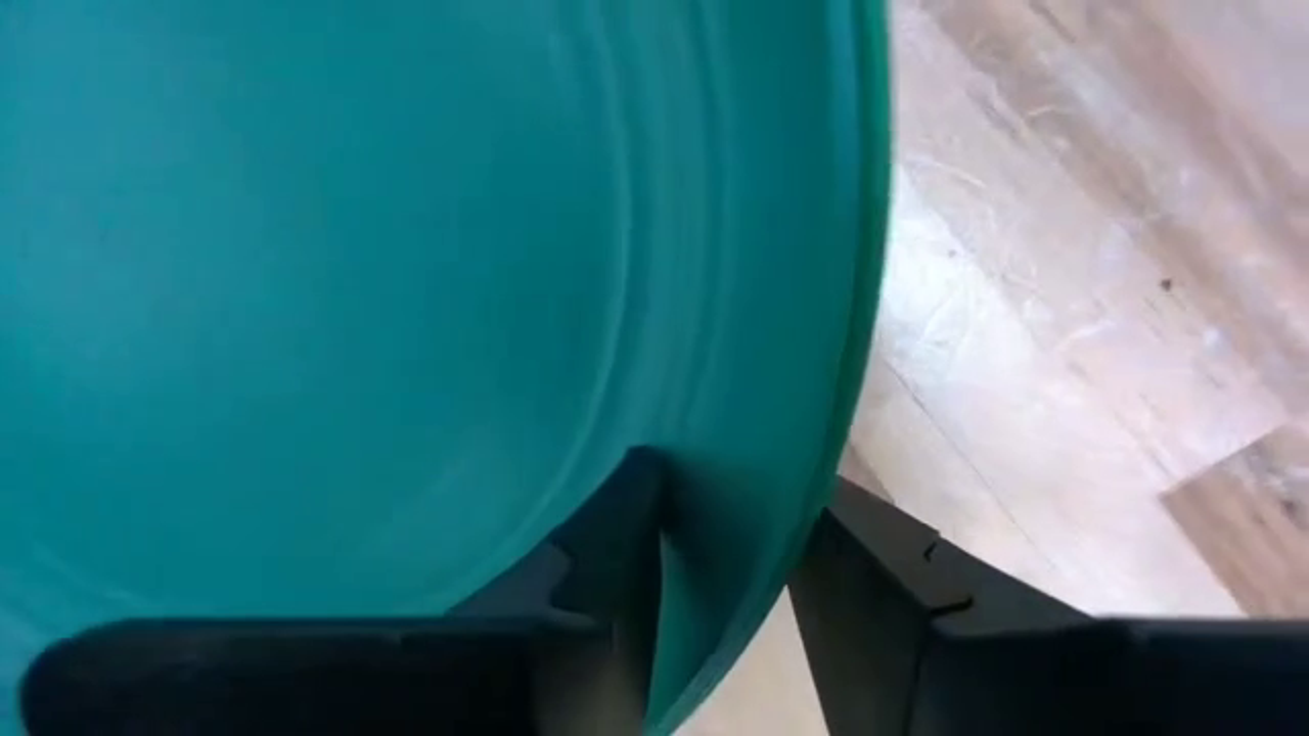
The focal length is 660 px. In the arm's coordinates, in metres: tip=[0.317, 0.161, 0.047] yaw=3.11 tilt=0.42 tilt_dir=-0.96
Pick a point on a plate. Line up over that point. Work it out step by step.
Plate: pixel (438, 246)
Spot straight below the gripper: (725, 484)
Error right in the picture ≈ -0.057 m
Error up in the picture ≈ 0.042 m
Picture right, in the arm's axes = (cos(yaw), sin(yaw)) = (cos(3.11), sin(3.11)) = (-1.000, 0.032)
Picture up, in the arm's axes = (-sin(yaw), cos(yaw)) = (-0.032, -1.000)
Move = error right · picture right + error up · picture up = -0.057 · (-1.000, 0.032) + 0.042 · (-0.032, -1.000) = (0.056, -0.044) m
New position = tip + move = (0.317, 0.161) + (0.056, -0.044) = (0.373, 0.117) m
Length of the move = √(0.056² + (-0.044)²) = 0.071 m
Lined up to begin with (within 0.02 m)? 0.071 ≥ 0.02, so no
